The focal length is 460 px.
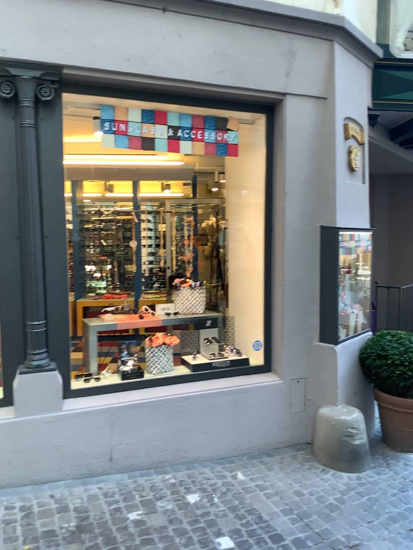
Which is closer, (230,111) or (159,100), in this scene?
(159,100)

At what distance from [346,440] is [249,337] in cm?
118

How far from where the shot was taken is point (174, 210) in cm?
409

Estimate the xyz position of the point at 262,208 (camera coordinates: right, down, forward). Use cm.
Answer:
(46, -54, 383)

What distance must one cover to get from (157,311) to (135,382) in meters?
0.77

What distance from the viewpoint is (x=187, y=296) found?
421 centimetres

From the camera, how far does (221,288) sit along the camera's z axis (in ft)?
14.7

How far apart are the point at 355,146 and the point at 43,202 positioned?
2.67 metres

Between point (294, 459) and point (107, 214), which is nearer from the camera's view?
point (294, 459)

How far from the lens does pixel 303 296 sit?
12.5 feet

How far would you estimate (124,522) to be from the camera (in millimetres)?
2758

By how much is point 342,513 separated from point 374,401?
1480mm

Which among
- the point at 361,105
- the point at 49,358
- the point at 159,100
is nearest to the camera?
the point at 49,358

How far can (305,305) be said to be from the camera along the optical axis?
12.6 ft

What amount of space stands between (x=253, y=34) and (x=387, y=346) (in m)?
2.75

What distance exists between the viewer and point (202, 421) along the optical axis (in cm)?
357

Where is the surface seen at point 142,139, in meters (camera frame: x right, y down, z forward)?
(-0.48, -0.99, 3.38)

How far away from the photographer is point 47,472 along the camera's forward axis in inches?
124

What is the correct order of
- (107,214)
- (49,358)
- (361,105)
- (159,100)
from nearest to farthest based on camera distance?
(49,358)
(159,100)
(107,214)
(361,105)

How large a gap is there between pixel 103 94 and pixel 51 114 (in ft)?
1.28

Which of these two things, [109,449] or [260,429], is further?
[260,429]

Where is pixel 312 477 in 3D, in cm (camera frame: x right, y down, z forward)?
(77, 151, 339)

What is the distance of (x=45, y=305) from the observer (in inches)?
124
